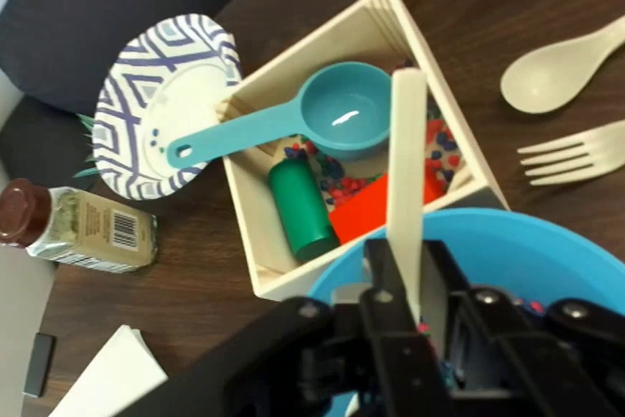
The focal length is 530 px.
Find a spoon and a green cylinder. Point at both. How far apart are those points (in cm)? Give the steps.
Spoon: at (548, 75), depth ≈ 28.5 cm
Green cylinder: at (312, 238), depth ≈ 30.8 cm
Gap across the image ≈ 15.5 cm
Depth gap = 30.8 − 28.5 = 2.3 cm
Distance = √(gap across the image² + depth gap²) = √(15.5² + 2.3²) = 15.7 cm
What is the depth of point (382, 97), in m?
0.313
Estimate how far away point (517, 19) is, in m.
0.309
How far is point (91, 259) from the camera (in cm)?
37.0
